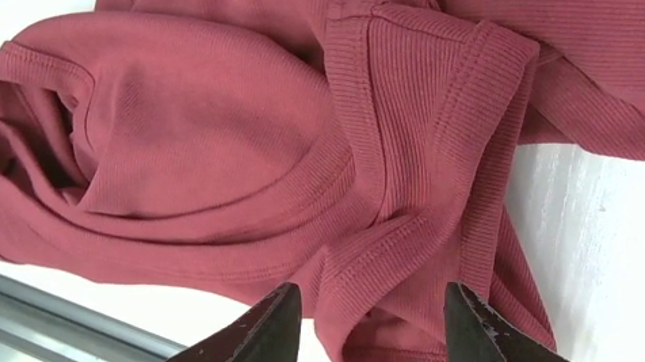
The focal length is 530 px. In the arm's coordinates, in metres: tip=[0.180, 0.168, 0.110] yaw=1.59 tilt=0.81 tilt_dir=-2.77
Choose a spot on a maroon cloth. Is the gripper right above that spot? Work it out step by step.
Maroon cloth: pixel (298, 88)
Where the gripper would land: (426, 253)
Offset right in the image ≈ -0.059 m
Offset up in the image ≈ 0.065 m
Image right, in the arm's axes = (cos(yaw), sin(yaw)) = (cos(1.59), sin(1.59)) = (-0.019, 1.000)
Image up, in the arm's axes = (-sin(yaw), cos(yaw)) = (-1.000, -0.019)
Move = offset right · image right + offset up · image up = -0.059 · (-0.019, 1.000) + 0.065 · (-1.000, -0.019) = (-0.064, -0.060) m
Goal = tip + move = (0.180, 0.168) + (-0.064, -0.060) = (0.116, 0.108) m
Distance to move = √((-0.064)² + (-0.060)²) = 0.088 m
Lined up (within 0.02 m)? 0.088 ≥ 0.02, so no
